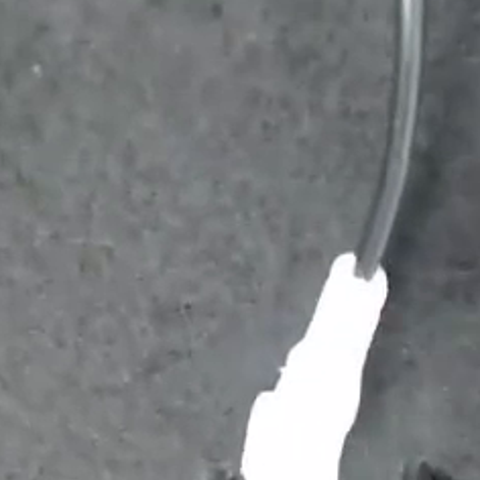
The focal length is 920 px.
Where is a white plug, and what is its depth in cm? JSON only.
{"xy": [302, 422], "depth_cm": 14.0}
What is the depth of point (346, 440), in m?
0.152
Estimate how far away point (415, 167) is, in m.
0.123
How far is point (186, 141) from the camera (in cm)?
12.1
